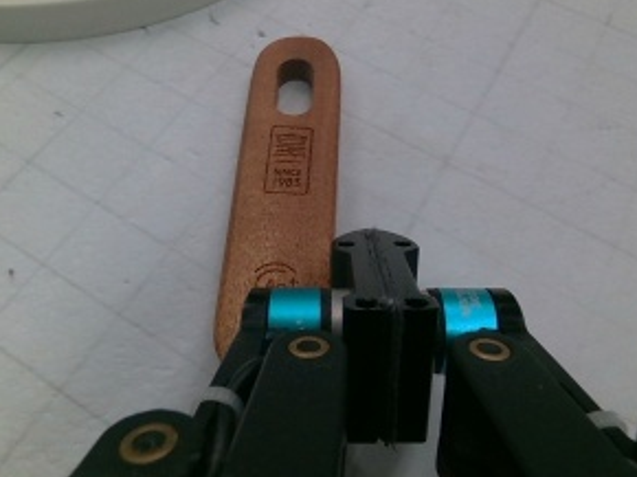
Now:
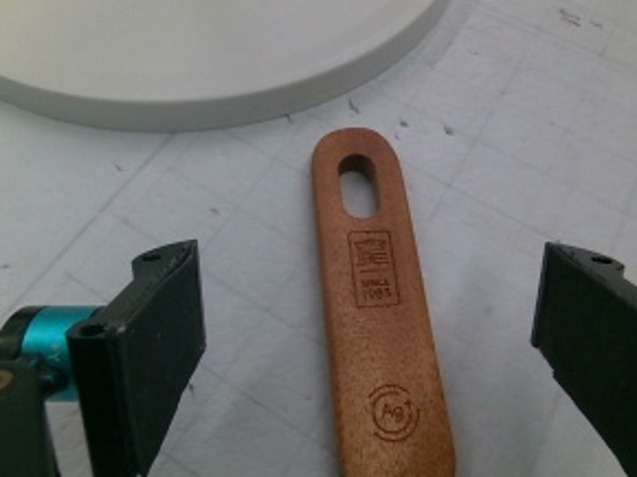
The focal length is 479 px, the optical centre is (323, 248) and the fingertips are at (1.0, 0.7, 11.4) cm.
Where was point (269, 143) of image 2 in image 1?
[122, 53]
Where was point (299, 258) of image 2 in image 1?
[137, 155]
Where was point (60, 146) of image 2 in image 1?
out of view
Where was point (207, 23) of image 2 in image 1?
out of view
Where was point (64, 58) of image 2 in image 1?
out of view
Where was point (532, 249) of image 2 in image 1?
[374, 146]
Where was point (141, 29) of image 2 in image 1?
out of view
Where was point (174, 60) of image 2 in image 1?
out of view
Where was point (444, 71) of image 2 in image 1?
out of view
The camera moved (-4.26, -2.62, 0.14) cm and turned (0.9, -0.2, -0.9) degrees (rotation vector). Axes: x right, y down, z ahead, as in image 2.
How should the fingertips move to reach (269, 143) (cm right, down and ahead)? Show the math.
Same point in image 1: (122, 53)
Lens distortion: small
Corrected for the turn = (122, 53) rotated by (-0.9, 0.2, 0.9) degrees = (128, 59)
Parallax in x = 128 − 269 = -141 px
Pixels from centre = 128 − 323 = -195 px
Depth = (focal length × move right − pixels from centre × move ahead) / parallax = (479 × (-4.26) − (-195) × 0.14) / (-141) = (-2040.54 − (-27.3)) / (-141) = -2013.24 / (-141) = 14.3 cm
Right of the camera = (x − centre x) × depth / focal length = (269 − 323) × 14.3 / 479 = -1.6 cm
Down from the camera = (y − centre y) × depth / focal length = (143 − 248) × 14.3 / 479 = -3.1 cm
From the fingertips = (right, down, depth) − fingertips = (-1.6, -3.1, 14.3) − (1.0, 0.7, 11.4) = (-2.6, -3.8, 2.9) cm
Between the fingers? no
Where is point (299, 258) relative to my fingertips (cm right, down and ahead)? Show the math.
Same point in image 1: (137, 155)
Lens distortion: small
Corrected for the turn = (137, 155) rotated by (-0.9, 0.2, 0.9) degrees = (141, 160)
Parallax in x = 141 − 299 = -158 px
Pixels from centre = 141 − 323 = -182 px
Depth = (focal length × move right − pixels from centre × move ahead) / parallax = (479 × (-4.26) − (-182) × 0.14) / (-158) = (-2040.54 − (-25.48)) / (-158) = -2015.06 / (-158) = 12.8 cm
Right of the camera = (x − centre x) × depth / focal length = (299 − 323) × 12.8 / 479 = -0.6 cm
Down from the camera = (y − centre y) × depth / focal length = (258 − 248) × 12.8 / 479 = 0.3 cm
From the fingertips = (right, down, depth) − fingertips = (-0.6, 0.3, 12.8) − (1.0, 0.7, 11.4) = (-1.6, -0.4, 1.4) cm
Between the fingers? maybe
